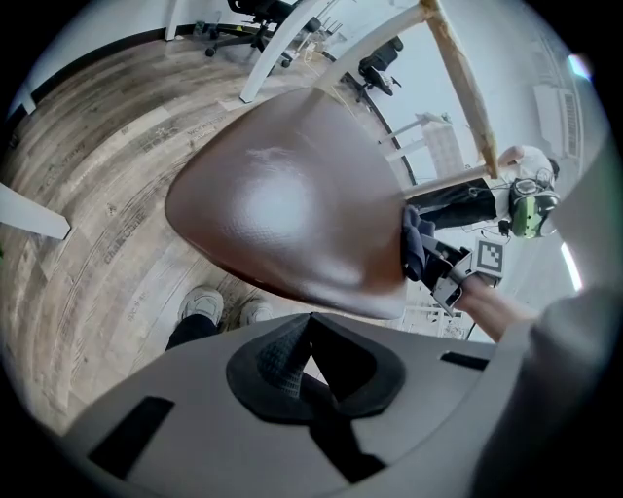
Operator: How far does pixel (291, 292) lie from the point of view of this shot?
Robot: 4.4 inches
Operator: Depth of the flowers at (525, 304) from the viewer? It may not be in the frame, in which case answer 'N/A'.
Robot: N/A
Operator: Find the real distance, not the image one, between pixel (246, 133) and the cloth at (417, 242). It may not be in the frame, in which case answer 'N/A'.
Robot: 12.6 inches
